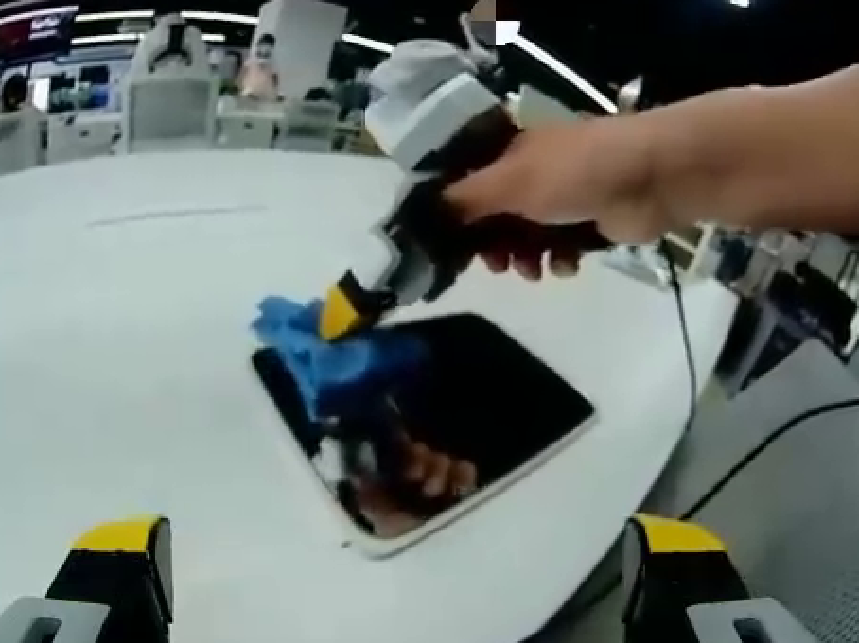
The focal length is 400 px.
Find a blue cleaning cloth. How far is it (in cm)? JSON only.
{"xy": [341, 375], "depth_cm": 25.0}
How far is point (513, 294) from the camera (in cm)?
48.0
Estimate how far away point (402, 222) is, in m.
0.201
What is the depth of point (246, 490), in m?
0.183
